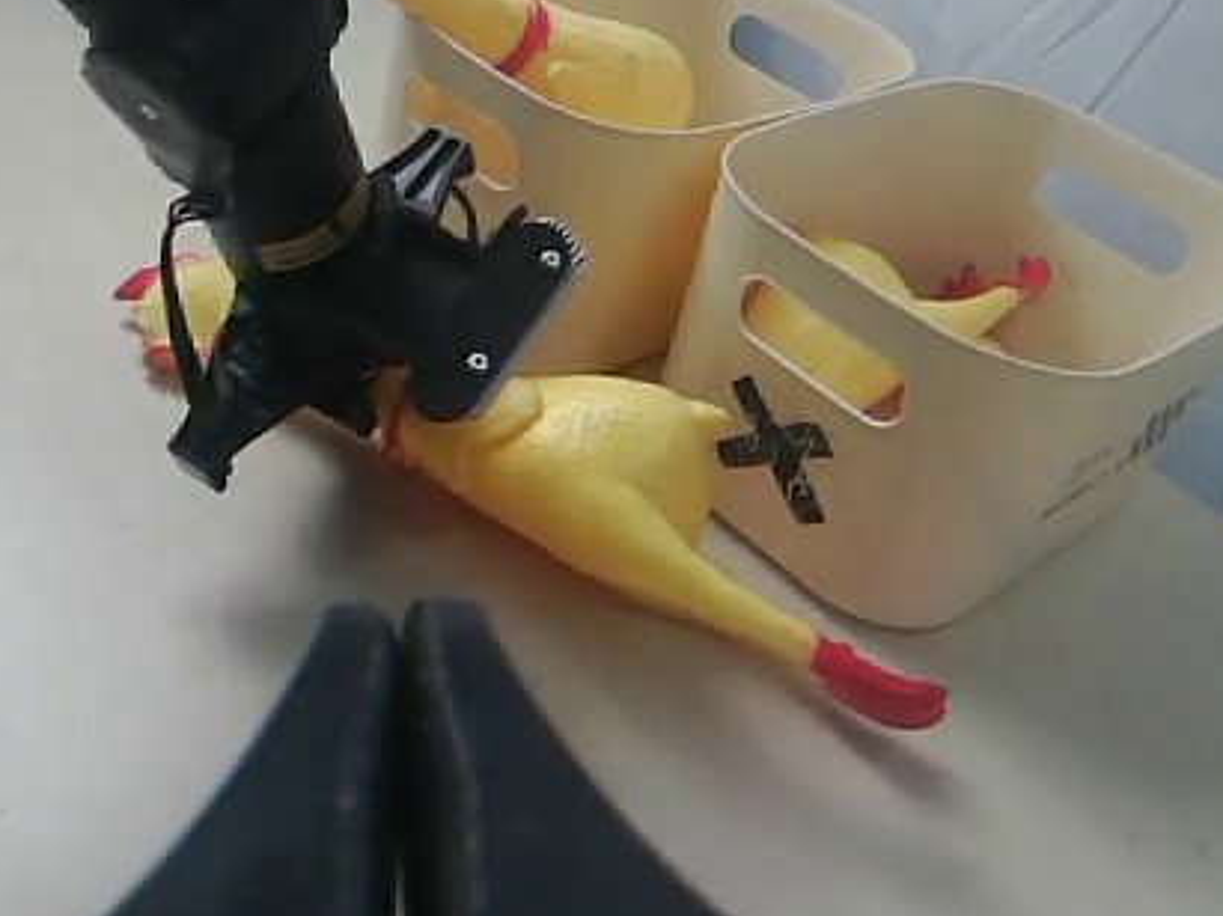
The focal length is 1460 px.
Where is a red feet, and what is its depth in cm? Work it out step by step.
Location: (897, 700)
Endpoints: (810, 662), (943, 717)
Apparent size = √((943 − 810)² + (717 − 662)²) = 144 px
True size ≈ 5.1 cm
Distance from the camera = focal length × true size ÷ apparent size = 1460 × 5.1 ÷ 144 = 51.7 cm
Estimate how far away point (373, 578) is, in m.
0.560
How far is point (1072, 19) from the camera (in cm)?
84.5
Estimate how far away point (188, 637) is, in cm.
52.2
